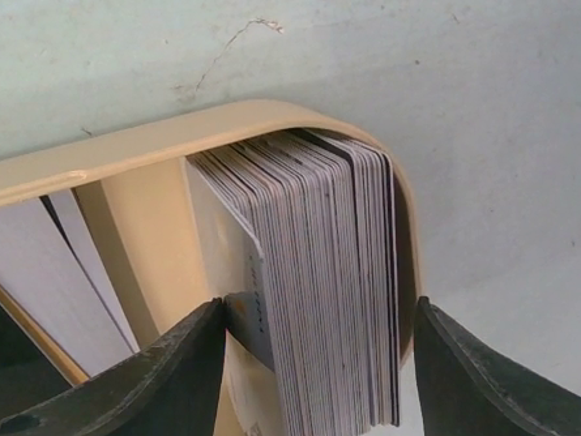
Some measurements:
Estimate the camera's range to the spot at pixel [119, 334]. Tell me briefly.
0.178 m or so.
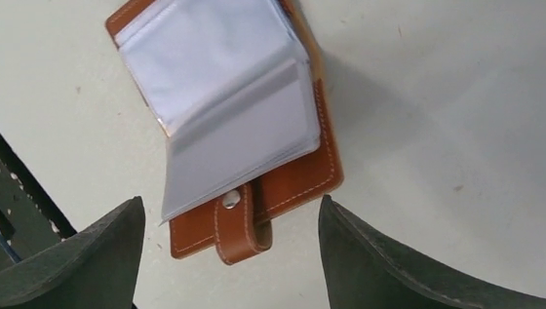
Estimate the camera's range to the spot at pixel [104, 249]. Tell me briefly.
0.098 m or so.
